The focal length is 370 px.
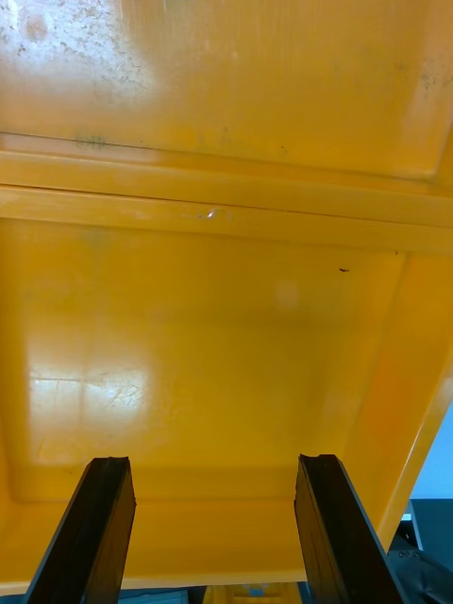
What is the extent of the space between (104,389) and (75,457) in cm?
7.7

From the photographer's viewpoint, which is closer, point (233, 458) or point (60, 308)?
point (60, 308)

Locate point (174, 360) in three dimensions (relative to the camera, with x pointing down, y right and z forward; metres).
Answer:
(0.052, -0.034, 0.288)

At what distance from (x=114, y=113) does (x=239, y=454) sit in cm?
29.0

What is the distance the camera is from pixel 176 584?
294 mm

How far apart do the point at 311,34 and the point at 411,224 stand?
0.124 meters

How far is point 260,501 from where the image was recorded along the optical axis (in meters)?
0.360

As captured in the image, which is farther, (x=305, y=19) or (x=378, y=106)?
(x=378, y=106)

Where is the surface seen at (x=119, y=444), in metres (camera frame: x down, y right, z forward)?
(0.131, -0.084, 0.317)

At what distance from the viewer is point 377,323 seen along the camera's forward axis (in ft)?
0.965

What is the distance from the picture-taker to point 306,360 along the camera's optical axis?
301 mm

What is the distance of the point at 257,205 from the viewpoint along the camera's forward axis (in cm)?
18.3

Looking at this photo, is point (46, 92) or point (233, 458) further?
point (233, 458)

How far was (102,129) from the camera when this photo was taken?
22.1 centimetres

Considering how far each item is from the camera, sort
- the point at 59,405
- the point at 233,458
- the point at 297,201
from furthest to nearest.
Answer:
1. the point at 233,458
2. the point at 59,405
3. the point at 297,201

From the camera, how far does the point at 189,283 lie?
0.867 ft

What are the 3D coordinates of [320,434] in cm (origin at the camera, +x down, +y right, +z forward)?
(12.8, 9.3, 33.4)

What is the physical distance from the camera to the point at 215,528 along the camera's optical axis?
333 mm

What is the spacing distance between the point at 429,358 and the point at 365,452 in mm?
118

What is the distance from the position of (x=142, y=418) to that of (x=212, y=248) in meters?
0.156

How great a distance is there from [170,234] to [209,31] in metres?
0.119

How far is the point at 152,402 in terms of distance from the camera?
0.992 ft

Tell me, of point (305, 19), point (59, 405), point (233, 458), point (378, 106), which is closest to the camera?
point (305, 19)
